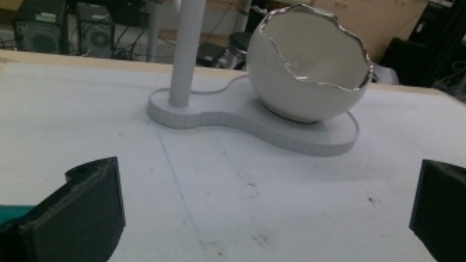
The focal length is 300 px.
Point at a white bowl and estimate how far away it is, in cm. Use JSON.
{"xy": [309, 66], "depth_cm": 37.8}
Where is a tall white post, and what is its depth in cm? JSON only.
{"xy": [188, 11], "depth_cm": 25.6}
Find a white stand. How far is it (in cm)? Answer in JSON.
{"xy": [233, 108], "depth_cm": 32.9}
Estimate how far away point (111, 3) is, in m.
2.207
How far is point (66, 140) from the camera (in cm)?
24.2
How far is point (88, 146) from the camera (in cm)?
24.4
